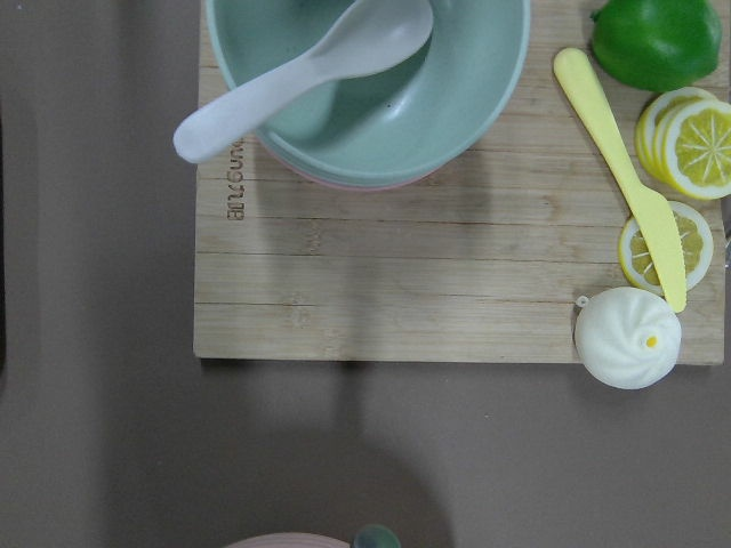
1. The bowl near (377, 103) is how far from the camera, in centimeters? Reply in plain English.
Roughly 26.7 centimeters.
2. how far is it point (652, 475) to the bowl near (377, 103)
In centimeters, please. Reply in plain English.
The distance is about 29.5 centimeters.
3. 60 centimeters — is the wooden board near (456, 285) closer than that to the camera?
yes
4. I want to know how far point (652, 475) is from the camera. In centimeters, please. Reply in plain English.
Estimated at 34.5 centimeters.
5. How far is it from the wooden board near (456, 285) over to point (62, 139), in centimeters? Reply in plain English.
Close to 26.4 centimeters.
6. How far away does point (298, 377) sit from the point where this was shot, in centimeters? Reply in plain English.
Its depth is about 33.8 centimeters.
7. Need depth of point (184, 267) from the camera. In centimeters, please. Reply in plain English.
It's about 33.5 centimeters away.
